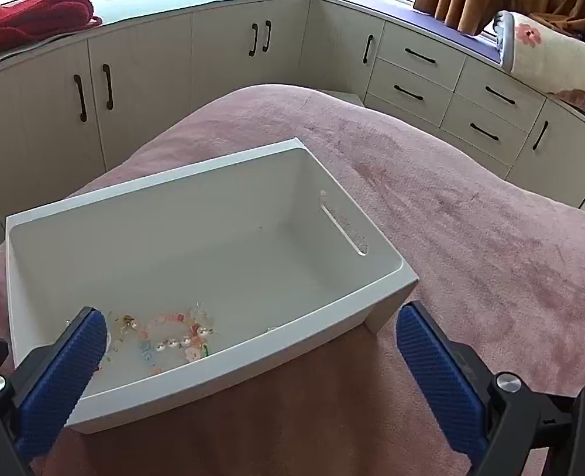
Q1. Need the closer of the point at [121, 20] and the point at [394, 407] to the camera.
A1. point at [394, 407]

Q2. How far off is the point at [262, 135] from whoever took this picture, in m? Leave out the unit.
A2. 0.494

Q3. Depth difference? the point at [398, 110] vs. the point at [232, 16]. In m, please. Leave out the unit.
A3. 0.420

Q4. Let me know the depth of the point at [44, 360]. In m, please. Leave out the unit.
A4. 0.076

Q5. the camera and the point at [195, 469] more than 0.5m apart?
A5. No.

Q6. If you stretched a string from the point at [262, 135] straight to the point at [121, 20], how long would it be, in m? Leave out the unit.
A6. 0.570

